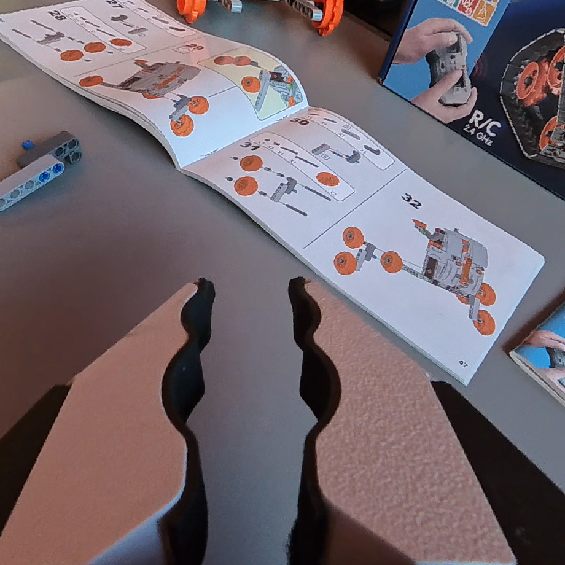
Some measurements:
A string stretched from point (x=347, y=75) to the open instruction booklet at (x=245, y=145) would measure 15.0 centimetres.
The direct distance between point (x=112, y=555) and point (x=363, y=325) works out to 7.0 centimetres.
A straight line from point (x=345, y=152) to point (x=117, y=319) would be 18.5 centimetres long.
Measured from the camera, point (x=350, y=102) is 38.1 centimetres away.
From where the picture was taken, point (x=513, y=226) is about 32.5 centimetres away.
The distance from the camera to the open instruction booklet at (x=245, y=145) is 30.3 centimetres.
